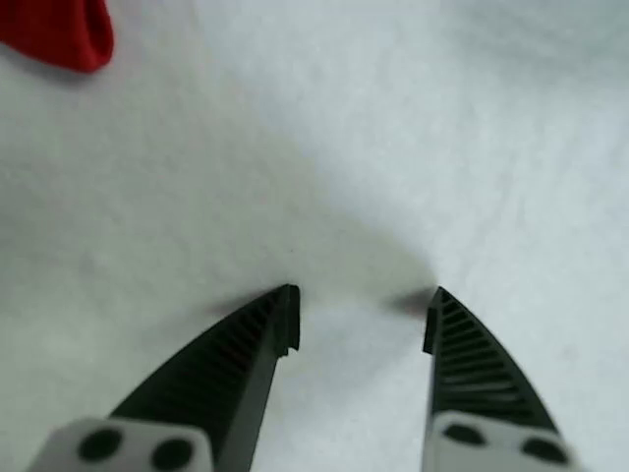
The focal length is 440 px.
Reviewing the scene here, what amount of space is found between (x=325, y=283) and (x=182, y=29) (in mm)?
71

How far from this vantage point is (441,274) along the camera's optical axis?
0.121m

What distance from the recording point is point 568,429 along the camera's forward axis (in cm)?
13.8

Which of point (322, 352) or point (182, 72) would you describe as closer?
point (182, 72)

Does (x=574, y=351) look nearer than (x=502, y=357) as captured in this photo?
No

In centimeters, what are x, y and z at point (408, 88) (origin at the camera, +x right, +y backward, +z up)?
(2.0, -10.9, 3.6)

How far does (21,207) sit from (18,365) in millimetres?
43

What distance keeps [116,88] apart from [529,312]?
0.122 meters

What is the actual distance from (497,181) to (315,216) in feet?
0.159

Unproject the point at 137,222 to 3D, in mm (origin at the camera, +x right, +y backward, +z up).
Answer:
(-47, -111, 3)

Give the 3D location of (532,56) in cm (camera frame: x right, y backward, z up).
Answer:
(5.1, -10.9, 4.4)

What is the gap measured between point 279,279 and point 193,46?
60 mm

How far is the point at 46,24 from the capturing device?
9.8cm

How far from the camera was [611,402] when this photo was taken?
0.448ft

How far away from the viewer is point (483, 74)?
4.29 inches

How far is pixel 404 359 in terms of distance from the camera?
0.416 feet

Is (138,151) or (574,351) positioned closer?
(138,151)

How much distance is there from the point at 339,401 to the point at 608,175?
0.316 feet

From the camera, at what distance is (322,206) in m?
0.114

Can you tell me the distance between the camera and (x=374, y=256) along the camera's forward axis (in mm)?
119

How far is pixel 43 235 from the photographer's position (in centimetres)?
11.0
